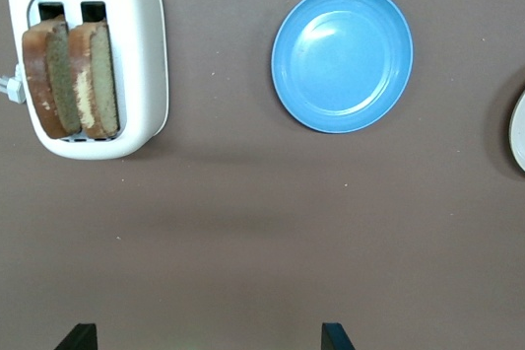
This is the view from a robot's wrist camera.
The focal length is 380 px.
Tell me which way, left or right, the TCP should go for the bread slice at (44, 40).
left
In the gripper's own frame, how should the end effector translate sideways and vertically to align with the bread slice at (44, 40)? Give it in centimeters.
left: 15 cm and up: 17 cm
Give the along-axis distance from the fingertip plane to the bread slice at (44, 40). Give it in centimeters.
18 cm
